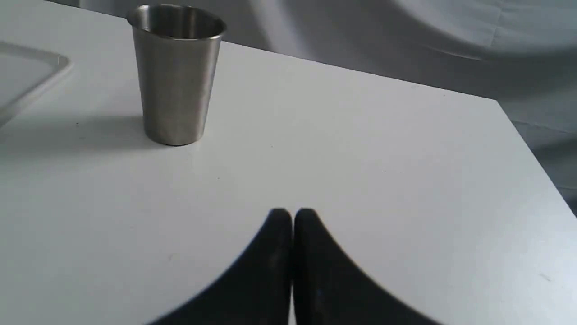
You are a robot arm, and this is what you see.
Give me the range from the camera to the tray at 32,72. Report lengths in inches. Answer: 18.3 inches
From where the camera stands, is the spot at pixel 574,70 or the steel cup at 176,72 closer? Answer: the steel cup at 176,72
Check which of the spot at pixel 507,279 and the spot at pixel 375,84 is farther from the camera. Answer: the spot at pixel 375,84
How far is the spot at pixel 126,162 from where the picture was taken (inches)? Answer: 15.1 inches
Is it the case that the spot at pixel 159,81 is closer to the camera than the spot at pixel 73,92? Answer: yes
